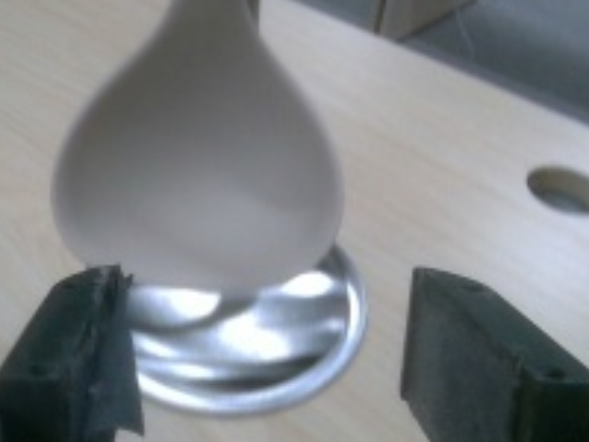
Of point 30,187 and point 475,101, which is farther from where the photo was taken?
point 475,101

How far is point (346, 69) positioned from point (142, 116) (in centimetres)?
36.4

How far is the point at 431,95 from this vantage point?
51.3 centimetres

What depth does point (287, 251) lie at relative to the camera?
7.98 inches

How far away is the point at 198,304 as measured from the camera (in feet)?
1.044

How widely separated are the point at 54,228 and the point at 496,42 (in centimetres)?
211.3

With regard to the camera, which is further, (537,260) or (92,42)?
(92,42)

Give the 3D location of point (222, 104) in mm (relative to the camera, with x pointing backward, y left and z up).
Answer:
(-188, 21, 34)

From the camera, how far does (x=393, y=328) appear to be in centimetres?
33.2

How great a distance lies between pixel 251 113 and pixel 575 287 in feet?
0.830

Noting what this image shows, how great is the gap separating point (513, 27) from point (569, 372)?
2.438 meters

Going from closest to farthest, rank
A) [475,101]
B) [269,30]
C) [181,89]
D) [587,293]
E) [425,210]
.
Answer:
[181,89] → [587,293] → [425,210] → [475,101] → [269,30]

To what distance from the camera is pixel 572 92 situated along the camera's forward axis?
79.90 inches

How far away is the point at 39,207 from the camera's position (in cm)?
37.0

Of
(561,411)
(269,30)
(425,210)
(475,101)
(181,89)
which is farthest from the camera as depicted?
(269,30)

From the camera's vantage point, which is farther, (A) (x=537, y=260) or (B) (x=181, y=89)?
(A) (x=537, y=260)

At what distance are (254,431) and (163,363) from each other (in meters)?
0.053

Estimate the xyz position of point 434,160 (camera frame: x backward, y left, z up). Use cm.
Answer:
(-44.8, -9.1, 3.9)

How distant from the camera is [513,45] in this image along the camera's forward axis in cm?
222.1

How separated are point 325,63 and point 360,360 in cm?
29.4

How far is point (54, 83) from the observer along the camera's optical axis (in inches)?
18.67

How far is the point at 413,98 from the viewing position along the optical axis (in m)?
0.505

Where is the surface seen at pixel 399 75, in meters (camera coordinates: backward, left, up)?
(-0.532, -0.080, 0.114)
